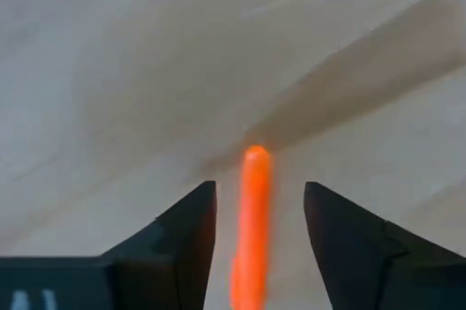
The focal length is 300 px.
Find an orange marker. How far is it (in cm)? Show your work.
Location: (254, 218)
Endpoints: (238, 226), (269, 229)
Size in the image = √((269 - 238)² + (229 - 226)²) = 31 px
True size ≈ 1.4 cm
Distance from the camera = focal length × true size / size in the image = 300 × 1.4 / 31 = 13.5 cm
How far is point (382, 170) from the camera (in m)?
0.13
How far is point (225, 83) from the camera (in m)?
0.11
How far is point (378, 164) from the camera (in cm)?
12.6
